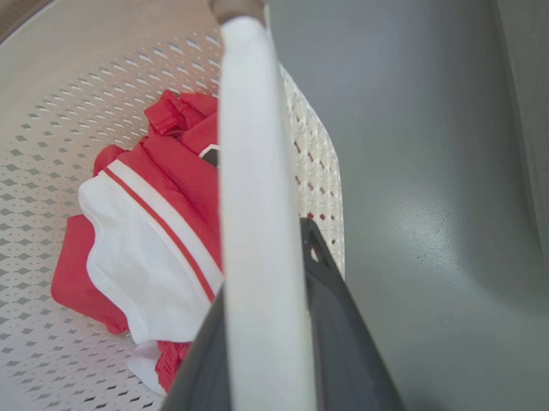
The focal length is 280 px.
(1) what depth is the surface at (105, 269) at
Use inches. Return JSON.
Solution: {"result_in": 6.6}
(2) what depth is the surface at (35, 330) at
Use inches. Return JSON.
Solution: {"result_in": 8.2}
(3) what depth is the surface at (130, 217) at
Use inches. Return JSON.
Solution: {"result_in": 6.4}
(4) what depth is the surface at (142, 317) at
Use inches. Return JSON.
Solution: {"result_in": 6.5}
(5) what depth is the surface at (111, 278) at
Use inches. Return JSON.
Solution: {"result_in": 6.6}
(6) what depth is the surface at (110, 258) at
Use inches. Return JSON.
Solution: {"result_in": 6.6}
